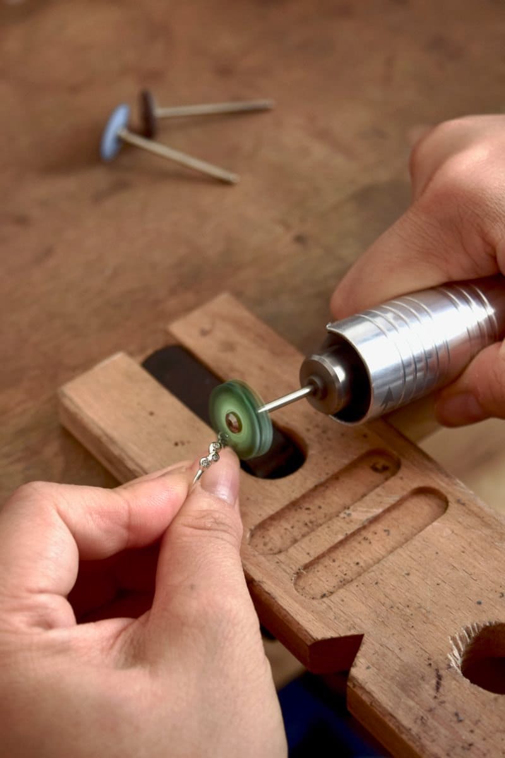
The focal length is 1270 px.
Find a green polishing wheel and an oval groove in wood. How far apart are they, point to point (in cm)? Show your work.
Green polishing wheel: at (240, 418), depth ~ 31.2 cm
Oval groove in wood: at (371, 542), depth ~ 31.8 cm
Offset across the image ~ 4.5 cm
Depth offset = 31.8 - 31.2 = 0.6 cm
Distance = sqrt(offset across the image**2 + depth offset**2) = sqrt(4.5**2 + 0.6**2) = 4.5 cm
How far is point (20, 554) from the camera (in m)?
0.280
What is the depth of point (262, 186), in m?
0.438
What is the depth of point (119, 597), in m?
0.325
